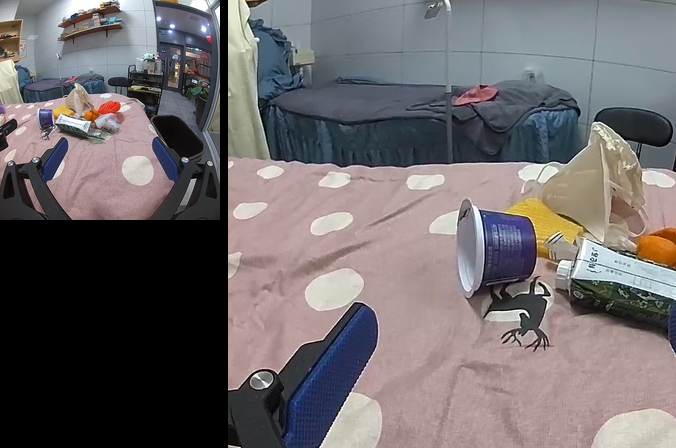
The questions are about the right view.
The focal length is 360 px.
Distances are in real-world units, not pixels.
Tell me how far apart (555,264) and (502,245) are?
91 millimetres

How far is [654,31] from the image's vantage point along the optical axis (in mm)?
1138

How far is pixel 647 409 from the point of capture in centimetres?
18.9

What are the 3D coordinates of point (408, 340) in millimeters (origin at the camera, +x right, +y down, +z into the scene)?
(-40, 100, 300)

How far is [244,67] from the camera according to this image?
1.220 m

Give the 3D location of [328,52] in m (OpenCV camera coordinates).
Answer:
(-1.023, -1.293, 2.482)

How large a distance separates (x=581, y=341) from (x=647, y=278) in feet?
0.258

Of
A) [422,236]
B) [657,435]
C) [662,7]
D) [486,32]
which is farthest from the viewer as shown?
[486,32]

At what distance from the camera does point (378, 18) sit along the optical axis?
6.697ft

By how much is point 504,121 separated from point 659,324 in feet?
2.807

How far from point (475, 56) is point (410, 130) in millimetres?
810

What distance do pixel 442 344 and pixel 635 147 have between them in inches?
49.72

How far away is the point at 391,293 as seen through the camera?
0.364 metres

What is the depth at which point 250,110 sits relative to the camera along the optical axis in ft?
4.242

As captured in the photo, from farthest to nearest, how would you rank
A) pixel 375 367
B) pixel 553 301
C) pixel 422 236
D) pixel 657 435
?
pixel 422 236 > pixel 553 301 > pixel 375 367 > pixel 657 435

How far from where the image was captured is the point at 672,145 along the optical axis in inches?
47.97

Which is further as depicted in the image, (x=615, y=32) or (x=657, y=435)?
(x=615, y=32)

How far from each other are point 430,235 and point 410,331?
170 mm

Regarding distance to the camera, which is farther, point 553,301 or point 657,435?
point 553,301

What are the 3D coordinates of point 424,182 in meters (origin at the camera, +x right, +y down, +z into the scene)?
(-0.049, -0.070, 0.628)

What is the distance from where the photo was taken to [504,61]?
5.352 feet

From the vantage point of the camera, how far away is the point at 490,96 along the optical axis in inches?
43.17
